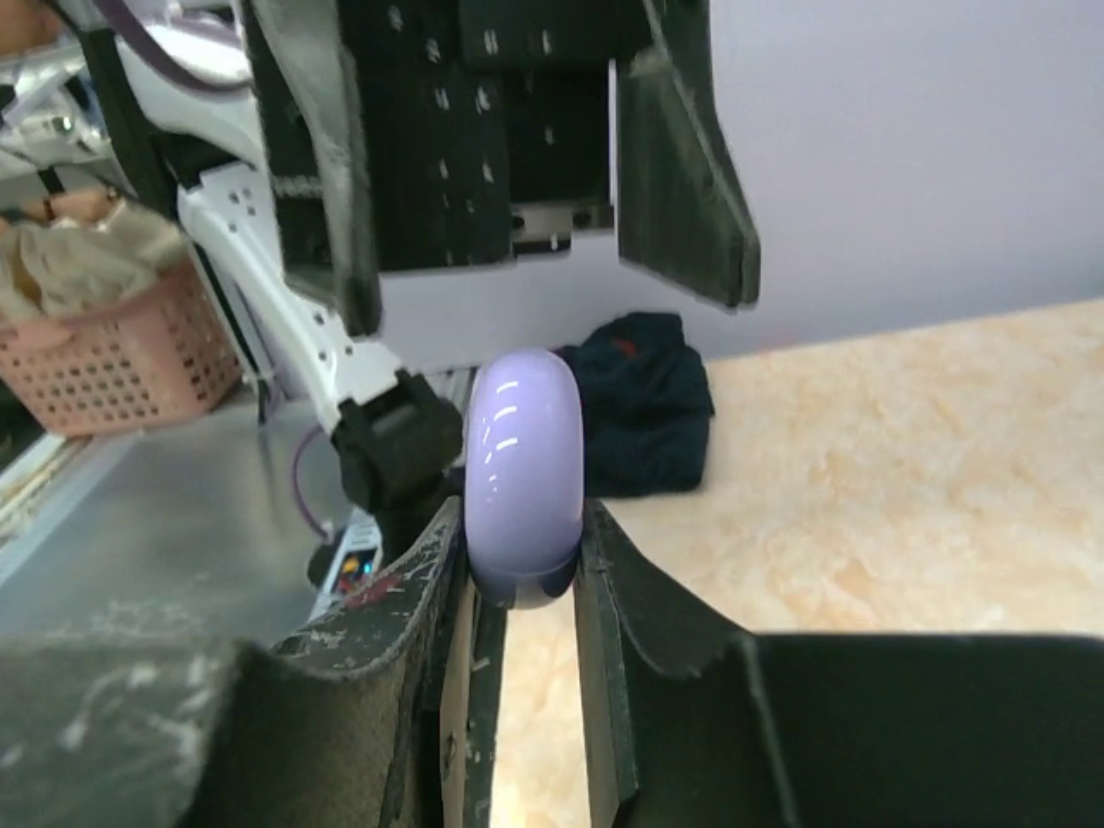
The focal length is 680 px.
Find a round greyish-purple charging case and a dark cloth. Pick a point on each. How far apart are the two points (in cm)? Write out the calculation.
Round greyish-purple charging case: pixel (523, 475), depth ≈ 10.8 cm
Dark cloth: pixel (642, 380), depth ≈ 61.3 cm
Offset across the image ≈ 9.7 cm
Depth offset = 61.3 − 10.8 = 50.5 cm
Straight-line distance = √(offset across the image² + depth offset²) = √(9.7² + 50.5²) = 51.4 cm
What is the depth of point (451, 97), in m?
0.169
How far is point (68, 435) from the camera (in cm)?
86.5
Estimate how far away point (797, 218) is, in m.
0.708
